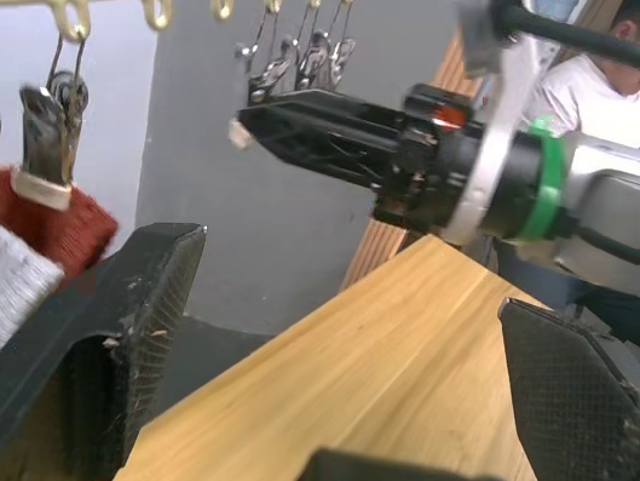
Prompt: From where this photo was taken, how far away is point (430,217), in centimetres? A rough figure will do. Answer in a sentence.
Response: Along the camera's viewing axis, point (430,217) is 20 centimetres out.

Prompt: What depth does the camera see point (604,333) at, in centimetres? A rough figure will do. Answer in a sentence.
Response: Relative to the camera, point (604,333) sits at a depth of 8 centimetres.

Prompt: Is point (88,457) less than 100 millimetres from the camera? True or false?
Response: true

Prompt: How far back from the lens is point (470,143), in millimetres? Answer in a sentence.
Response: Point (470,143) is at a depth of 191 millimetres.

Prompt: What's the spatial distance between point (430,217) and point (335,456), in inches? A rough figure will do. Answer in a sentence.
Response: A straight line from point (430,217) to point (335,456) would be 7 inches long.

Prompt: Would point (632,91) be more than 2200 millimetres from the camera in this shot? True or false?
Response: false

